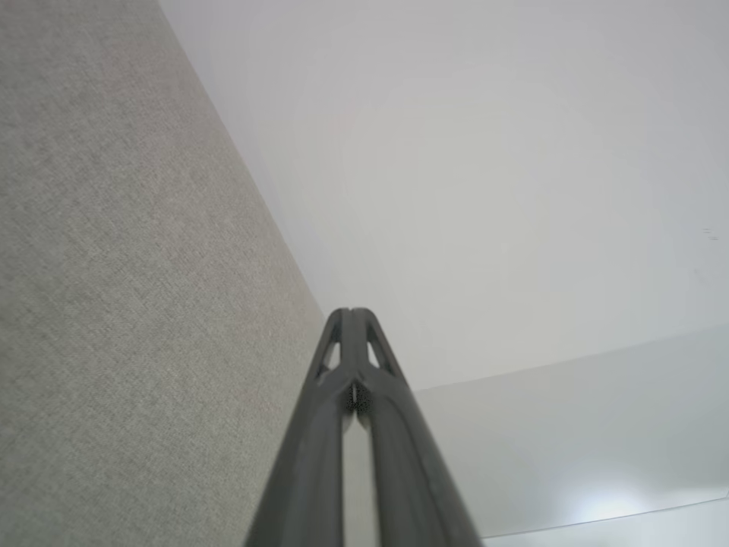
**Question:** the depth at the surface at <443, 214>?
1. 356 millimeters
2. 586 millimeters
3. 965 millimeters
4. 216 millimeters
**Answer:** 2.

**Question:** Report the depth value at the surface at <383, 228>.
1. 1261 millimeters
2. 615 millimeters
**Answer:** 2.

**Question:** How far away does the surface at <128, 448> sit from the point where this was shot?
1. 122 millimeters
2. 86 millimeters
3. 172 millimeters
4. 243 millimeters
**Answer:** 3.

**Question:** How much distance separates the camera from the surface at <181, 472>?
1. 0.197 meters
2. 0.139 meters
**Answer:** 1.

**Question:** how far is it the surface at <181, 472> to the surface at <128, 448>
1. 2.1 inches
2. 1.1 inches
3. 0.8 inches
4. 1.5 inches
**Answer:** 4.

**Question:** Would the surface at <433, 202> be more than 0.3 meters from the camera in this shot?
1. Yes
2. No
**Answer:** 1.

